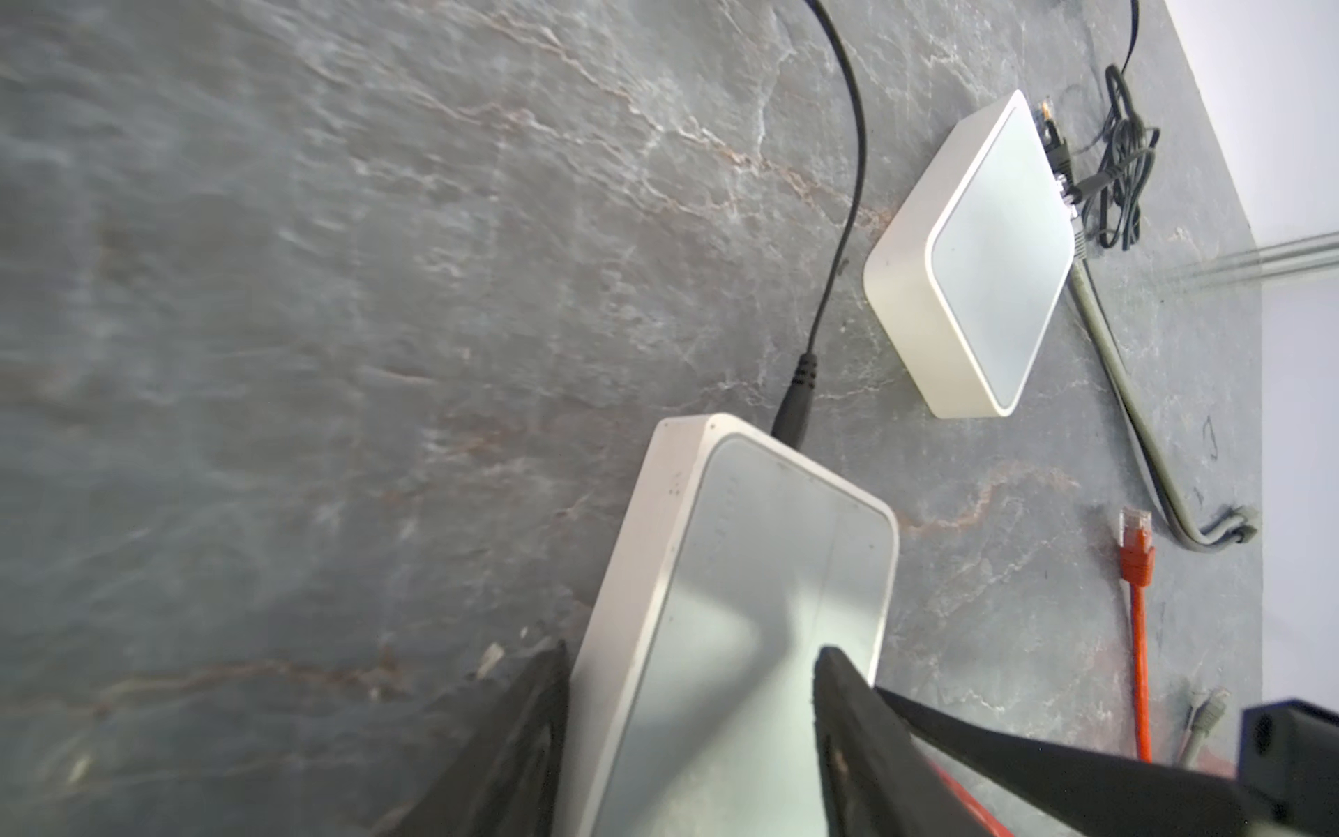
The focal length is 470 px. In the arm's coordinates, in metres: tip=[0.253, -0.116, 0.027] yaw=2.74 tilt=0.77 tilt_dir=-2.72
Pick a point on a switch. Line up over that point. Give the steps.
Switch: pixel (724, 566)
Spot straight below the gripper: (674, 684)
Gap right in the picture ≈ 0.008 m
Gap up in the picture ≈ 0.022 m
Picture right, in the arm's axes = (cos(yaw), sin(yaw)) = (cos(2.74), sin(2.74)) = (-0.920, 0.391)
Picture up, in the arm's axes = (-sin(yaw), cos(yaw)) = (-0.391, -0.920)
Move = gap right × picture right + gap up × picture up = 0.008 × (-0.920, 0.391) + 0.022 × (-0.391, -0.920) = (-0.016, -0.017) m
Goal = tip + move = (0.253, -0.116) + (-0.016, -0.017) = (0.237, -0.133) m
Distance to move = √((-0.016)² + (-0.017)²) = 0.023 m
Lined up before moving (within 0.02 m)? 0.023 ≥ 0.02, so no
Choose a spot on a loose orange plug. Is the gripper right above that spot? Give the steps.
Loose orange plug: pixel (1135, 552)
Spot straight below the gripper: (674, 684)
Gap right in the picture ≈ 0.320 m
Gap up in the picture ≈ -0.014 m, after correcting for the viewing angle (in raw pixels, the point is above the landing spot)
Picture right, in the arm's axes = (cos(yaw), sin(yaw)) = (cos(2.74), sin(2.74)) = (-0.920, 0.391)
Picture up, in the arm's axes = (-sin(yaw), cos(yaw)) = (-0.391, -0.920)
Move = gap right × picture right + gap up × picture up = 0.320 × (-0.920, 0.391) + (-0.014) × (-0.391, -0.920) = (-0.289, 0.138) m
Goal = tip + move = (0.253, -0.116) + (-0.289, 0.138) = (-0.036, 0.022) m
Distance to move = √((-0.289)² + 0.138²) = 0.320 m
Lined up (within 0.02 m)? 0.320 ≥ 0.02, so no
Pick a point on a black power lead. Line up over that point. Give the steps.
Black power lead: pixel (797, 377)
Spot straight below the gripper: (674, 684)
Gap right in the picture ≈ 0.051 m
Gap up in the picture ≈ 0.063 m
Picture right, in the arm's axes = (cos(yaw), sin(yaw)) = (cos(2.74), sin(2.74)) = (-0.920, 0.391)
Picture up, in the arm's axes = (-sin(yaw), cos(yaw)) = (-0.391, -0.920)
Move = gap right × picture right + gap up × picture up = 0.051 × (-0.920, 0.391) + 0.063 × (-0.391, -0.920) = (-0.072, -0.038) m
Goal = tip + move = (0.253, -0.116) + (-0.072, -0.038) = (0.181, -0.154) m
Distance to move = √((-0.072)² + (-0.038)²) = 0.081 m
Lined up before moving (within 0.02 m)? 0.081 ≥ 0.02, so no
